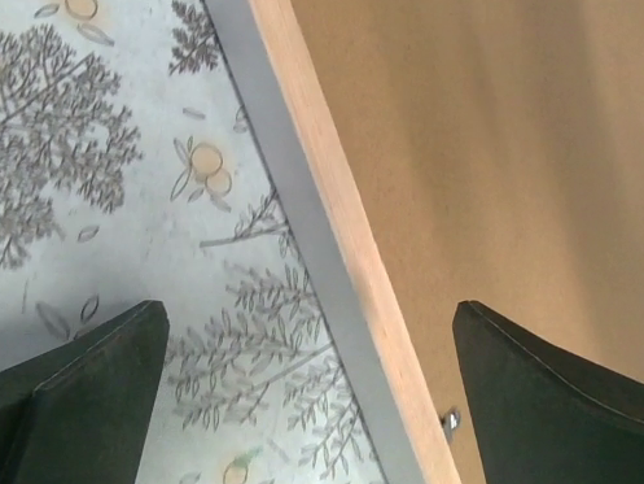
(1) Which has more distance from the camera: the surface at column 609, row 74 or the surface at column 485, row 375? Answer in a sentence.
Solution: In this photo, of the surface at column 485, row 375 and the surface at column 609, row 74, the more distant one is the surface at column 609, row 74.
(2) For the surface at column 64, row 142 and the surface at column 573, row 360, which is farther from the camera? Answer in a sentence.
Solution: Of the two, the surface at column 64, row 142 and the surface at column 573, row 360, the farther is the surface at column 64, row 142.
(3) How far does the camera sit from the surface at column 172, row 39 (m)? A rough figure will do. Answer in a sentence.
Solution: The picture puts the surface at column 172, row 39 at a depth of 0.16 m.
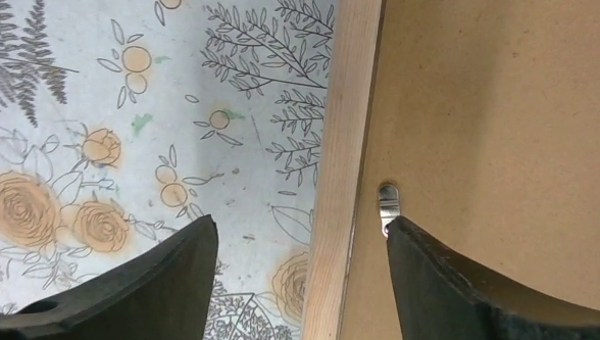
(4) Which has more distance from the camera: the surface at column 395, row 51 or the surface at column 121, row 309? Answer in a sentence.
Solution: In this photo, of the surface at column 121, row 309 and the surface at column 395, row 51, the more distant one is the surface at column 395, row 51.
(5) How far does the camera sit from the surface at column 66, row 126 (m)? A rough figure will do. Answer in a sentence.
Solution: The picture puts the surface at column 66, row 126 at a depth of 0.20 m.
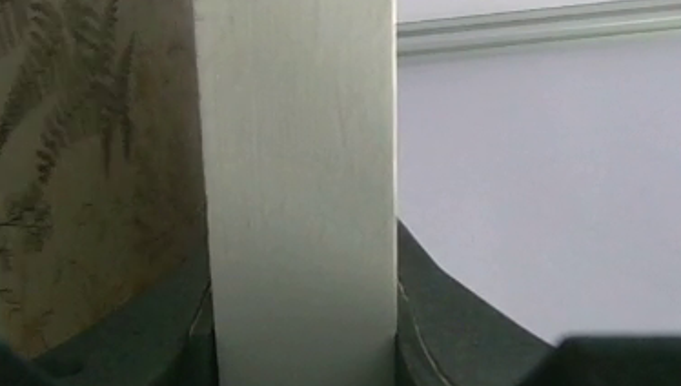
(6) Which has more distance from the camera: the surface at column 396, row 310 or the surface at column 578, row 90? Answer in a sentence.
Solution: In this photo, of the surface at column 578, row 90 and the surface at column 396, row 310, the more distant one is the surface at column 578, row 90.
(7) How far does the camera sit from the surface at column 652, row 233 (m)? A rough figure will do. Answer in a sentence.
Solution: The picture puts the surface at column 652, row 233 at a depth of 0.70 m.
